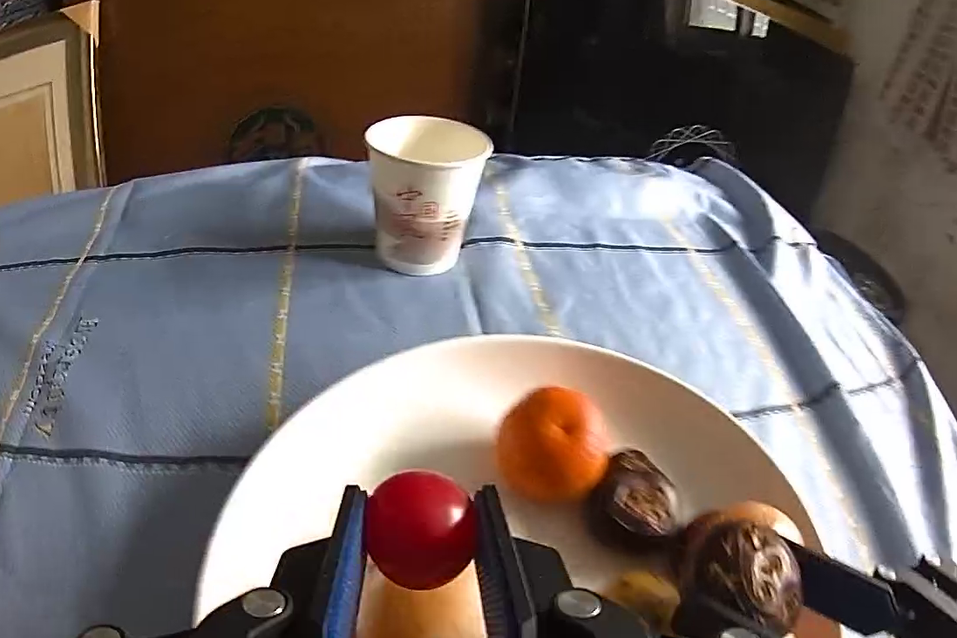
The paper cup at (x=414, y=184) is roughly 2.4 inches across.
Of the red fruit at (x=418, y=522) and the paper cup at (x=414, y=184), the camera is farther from the paper cup.
The Euclidean distance from the red fruit at (x=418, y=522) to the paper cup at (x=414, y=184) measures 8.6 inches.
Seen from the camera, the blue checked cloth lies at a depth of 9.3 inches.
